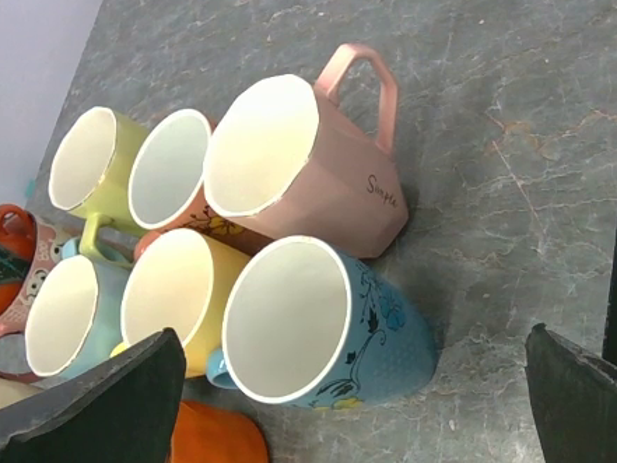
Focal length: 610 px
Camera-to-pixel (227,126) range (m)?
0.356
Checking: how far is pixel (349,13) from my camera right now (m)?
0.496
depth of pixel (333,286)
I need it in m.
0.304
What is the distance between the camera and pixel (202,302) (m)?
0.348
